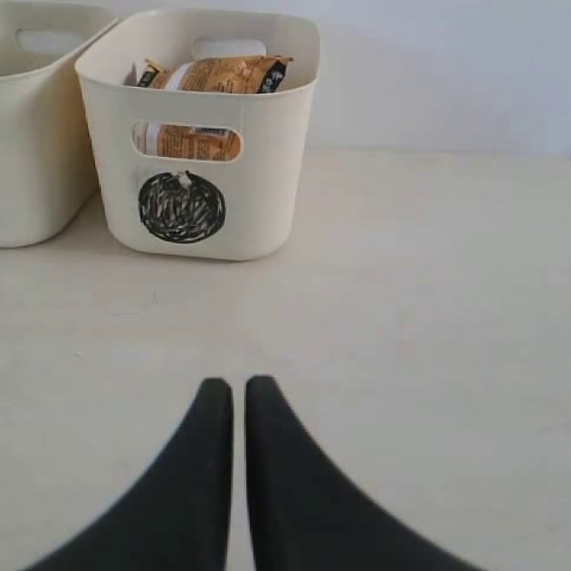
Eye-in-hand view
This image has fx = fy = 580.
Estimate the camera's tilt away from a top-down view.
53°
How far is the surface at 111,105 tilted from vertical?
6°
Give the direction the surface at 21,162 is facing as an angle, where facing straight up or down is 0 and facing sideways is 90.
82°
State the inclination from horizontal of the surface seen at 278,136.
83°
